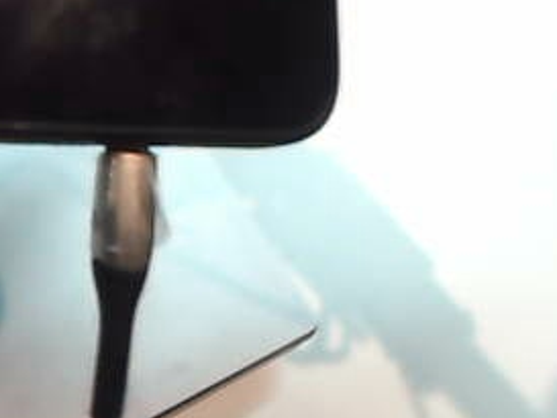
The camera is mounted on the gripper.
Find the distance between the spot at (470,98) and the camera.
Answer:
48.0 centimetres
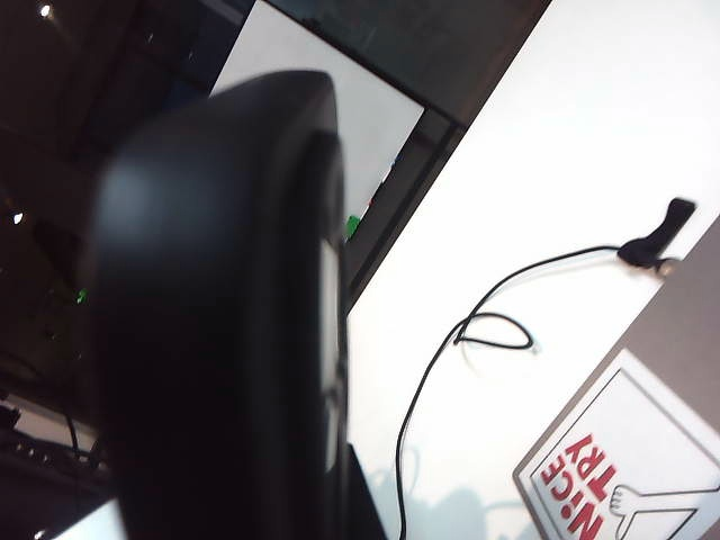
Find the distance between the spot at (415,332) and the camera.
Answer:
56.1 centimetres
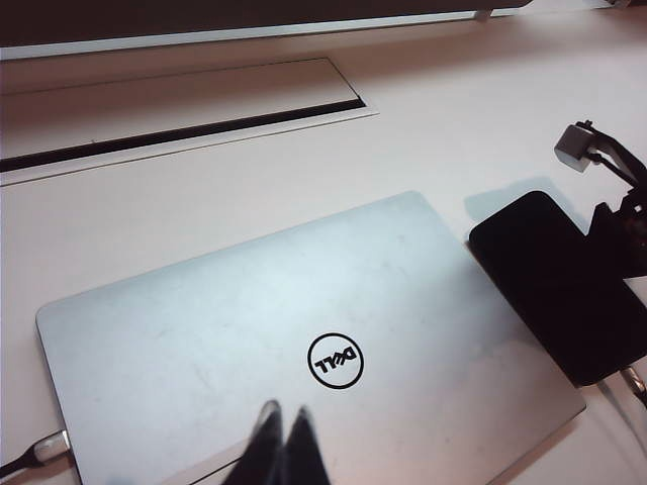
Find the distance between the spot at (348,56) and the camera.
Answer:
58.2 centimetres
